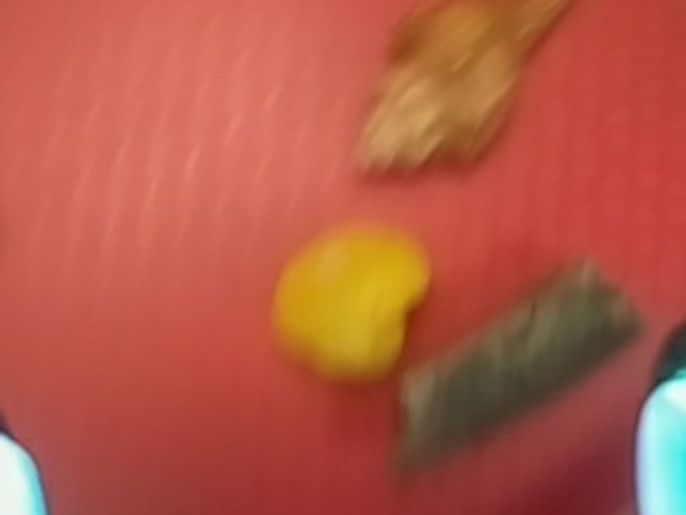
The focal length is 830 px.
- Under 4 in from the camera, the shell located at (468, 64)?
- No.
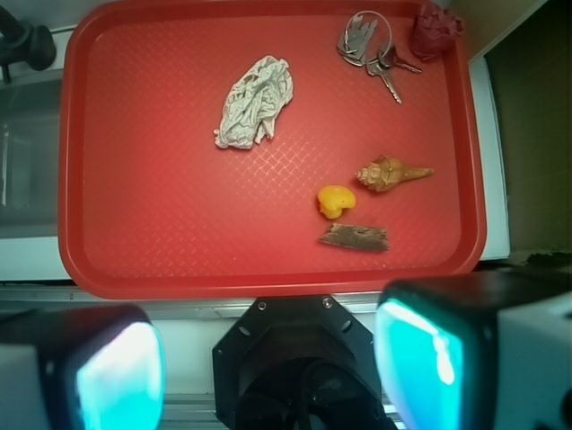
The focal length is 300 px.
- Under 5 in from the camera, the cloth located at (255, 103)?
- No.
